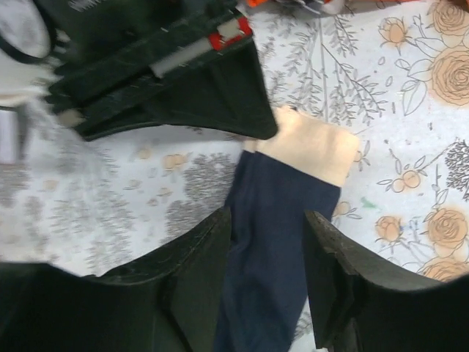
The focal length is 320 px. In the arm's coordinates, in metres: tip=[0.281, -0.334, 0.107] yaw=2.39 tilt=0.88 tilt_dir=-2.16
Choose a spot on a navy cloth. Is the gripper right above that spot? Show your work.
Navy cloth: at (276, 192)
Going straight down, the gripper lands at: (286, 204)
Offset right in the picture: about -0.007 m
Offset up in the picture: about 0.009 m
Picture right, in the arm's axes = (cos(yaw), sin(yaw)) = (cos(2.39), sin(2.39)) = (-0.731, 0.683)
Picture up, in the arm's axes = (-sin(yaw), cos(yaw)) = (-0.683, -0.731)
Move = offset right * picture right + offset up * picture up = -0.007 * (-0.731, 0.683) + 0.009 * (-0.683, -0.731) = (-0.001, -0.011) m
Goal = tip + move = (0.281, -0.334) + (-0.001, -0.011) = (0.280, -0.345) m
Distance to move = sqrt((-0.001)^2 + (-0.011)^2) = 0.011 m
Lined up (within 0.02 m)? 0.011 < 0.02, so yes
